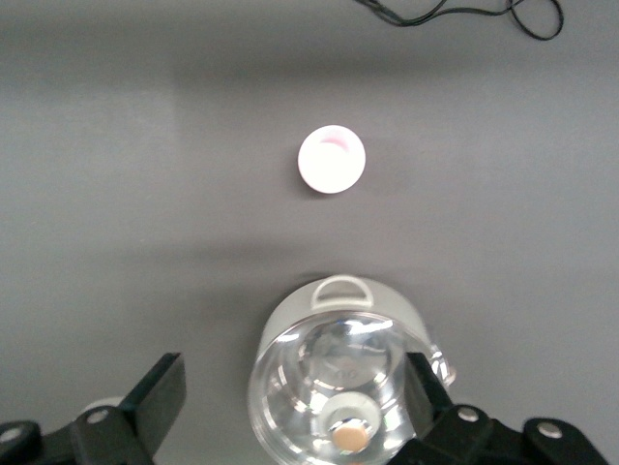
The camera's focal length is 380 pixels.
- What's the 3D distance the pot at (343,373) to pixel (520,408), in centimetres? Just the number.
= 29.6
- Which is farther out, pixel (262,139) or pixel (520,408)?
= pixel (520,408)
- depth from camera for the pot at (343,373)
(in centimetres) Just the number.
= 57.5
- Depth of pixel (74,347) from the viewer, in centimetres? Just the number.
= 59.2
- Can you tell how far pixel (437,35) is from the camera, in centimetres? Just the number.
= 48.4
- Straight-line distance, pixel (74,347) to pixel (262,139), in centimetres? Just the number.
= 44.5
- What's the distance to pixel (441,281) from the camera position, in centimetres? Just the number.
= 55.5
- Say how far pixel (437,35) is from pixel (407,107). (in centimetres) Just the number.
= 9.6
